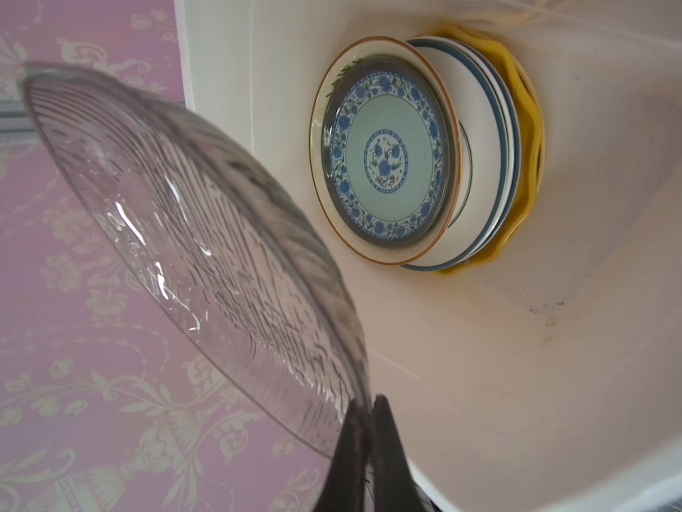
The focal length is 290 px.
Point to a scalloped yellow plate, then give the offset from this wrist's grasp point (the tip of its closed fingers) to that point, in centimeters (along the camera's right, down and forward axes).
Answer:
(530, 146), offset (12.2, -11.8, 8.8)

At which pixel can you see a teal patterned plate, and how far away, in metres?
[386,163], 0.265 metres

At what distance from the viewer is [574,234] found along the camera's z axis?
0.215m

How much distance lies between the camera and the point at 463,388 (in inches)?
8.05

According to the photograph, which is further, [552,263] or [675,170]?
[552,263]

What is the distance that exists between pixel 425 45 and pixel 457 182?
0.098 m

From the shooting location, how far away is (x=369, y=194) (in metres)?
0.292

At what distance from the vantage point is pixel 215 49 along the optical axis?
22.6cm

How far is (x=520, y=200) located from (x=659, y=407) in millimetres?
144

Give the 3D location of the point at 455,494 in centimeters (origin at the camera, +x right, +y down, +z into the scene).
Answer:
(6.4, 12.3, 15.6)

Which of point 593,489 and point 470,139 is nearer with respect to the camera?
point 593,489

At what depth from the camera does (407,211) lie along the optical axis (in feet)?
0.859

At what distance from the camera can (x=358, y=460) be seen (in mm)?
69

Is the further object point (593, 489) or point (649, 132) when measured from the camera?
point (649, 132)

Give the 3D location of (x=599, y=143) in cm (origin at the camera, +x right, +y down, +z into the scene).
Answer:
(18.3, -7.5, 18.6)

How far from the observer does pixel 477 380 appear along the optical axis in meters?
0.208

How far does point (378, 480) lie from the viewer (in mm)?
64

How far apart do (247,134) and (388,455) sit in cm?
27.5

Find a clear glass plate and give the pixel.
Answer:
(202,248)

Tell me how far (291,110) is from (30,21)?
1.033 feet
